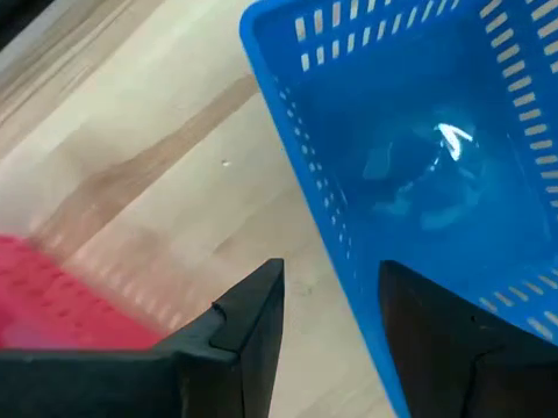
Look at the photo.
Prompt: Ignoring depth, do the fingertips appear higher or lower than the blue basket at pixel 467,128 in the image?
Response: lower

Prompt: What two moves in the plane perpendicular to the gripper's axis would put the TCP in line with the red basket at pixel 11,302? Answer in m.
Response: left by 0.114 meters and down by 0.020 meters

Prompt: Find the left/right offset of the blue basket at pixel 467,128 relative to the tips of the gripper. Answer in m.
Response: right by 0.067 meters

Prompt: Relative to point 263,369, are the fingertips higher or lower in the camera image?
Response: higher

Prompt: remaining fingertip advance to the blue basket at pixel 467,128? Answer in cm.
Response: 8.4 centimeters

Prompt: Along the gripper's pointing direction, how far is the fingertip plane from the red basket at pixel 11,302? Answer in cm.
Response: 1.7 centimeters

